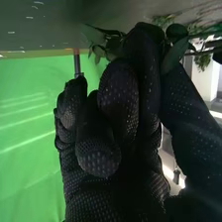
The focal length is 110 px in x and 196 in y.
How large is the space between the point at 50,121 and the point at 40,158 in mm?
233

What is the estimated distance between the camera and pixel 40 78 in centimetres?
106.0

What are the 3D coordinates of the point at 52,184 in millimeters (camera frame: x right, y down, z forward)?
(-649, 461, 1221)

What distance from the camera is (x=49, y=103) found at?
1.12 metres

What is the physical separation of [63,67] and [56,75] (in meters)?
0.07

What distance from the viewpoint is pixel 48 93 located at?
1110 millimetres

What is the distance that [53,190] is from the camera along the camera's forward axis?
48.55 inches

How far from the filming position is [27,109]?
102.0cm

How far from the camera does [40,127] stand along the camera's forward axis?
110.3 cm

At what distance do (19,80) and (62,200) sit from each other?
2.732 feet

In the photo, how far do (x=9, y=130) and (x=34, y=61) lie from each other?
1.297 feet

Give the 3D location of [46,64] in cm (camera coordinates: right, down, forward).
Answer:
(-63.6, -25.1, 107.1)

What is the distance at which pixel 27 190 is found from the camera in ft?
3.55

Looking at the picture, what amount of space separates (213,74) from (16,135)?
10.651 ft

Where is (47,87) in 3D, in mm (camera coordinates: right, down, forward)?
(-642, -125, 1098)

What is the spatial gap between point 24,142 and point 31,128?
0.290 ft

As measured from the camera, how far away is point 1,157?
0.94 meters

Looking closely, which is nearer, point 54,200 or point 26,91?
point 26,91

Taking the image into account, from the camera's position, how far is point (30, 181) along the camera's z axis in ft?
3.57

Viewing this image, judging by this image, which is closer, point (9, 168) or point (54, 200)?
point (9, 168)

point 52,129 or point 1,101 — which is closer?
point 1,101
